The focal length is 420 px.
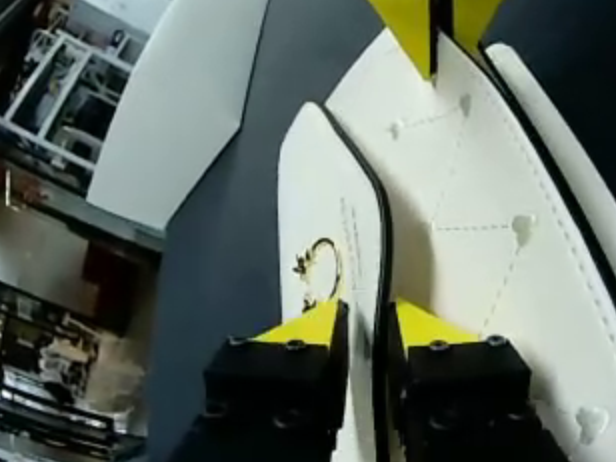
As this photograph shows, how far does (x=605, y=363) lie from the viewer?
72mm

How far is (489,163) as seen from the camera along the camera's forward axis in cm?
11.3

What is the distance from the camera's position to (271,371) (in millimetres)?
85

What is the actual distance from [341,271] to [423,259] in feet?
0.101

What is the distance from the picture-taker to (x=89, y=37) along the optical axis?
13.343 ft

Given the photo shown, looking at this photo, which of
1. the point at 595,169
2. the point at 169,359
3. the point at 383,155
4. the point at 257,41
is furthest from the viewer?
the point at 257,41

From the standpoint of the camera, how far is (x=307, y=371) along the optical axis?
84 mm

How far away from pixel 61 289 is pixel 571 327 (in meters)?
4.691

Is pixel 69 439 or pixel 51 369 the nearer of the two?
pixel 69 439

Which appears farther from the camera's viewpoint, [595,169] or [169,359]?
[169,359]

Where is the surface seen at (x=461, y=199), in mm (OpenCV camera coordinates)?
(46, -9, 121)

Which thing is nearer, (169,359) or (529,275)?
(529,275)

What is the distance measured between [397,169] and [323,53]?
261 mm

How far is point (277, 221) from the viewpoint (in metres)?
0.341

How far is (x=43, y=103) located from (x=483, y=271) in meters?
4.152

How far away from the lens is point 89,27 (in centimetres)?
401.3

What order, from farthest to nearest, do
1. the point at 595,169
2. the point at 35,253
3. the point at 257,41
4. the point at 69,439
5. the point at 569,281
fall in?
the point at 35,253
the point at 69,439
the point at 257,41
the point at 595,169
the point at 569,281

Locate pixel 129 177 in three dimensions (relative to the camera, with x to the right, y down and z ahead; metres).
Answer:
(-0.269, -0.071, 0.592)

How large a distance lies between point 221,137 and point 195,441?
18.72 inches

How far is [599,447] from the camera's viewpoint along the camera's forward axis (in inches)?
2.66

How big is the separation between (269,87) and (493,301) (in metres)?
0.423

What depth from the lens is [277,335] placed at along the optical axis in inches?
4.10

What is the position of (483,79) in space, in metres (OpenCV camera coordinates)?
(0.054, -0.046, 0.116)
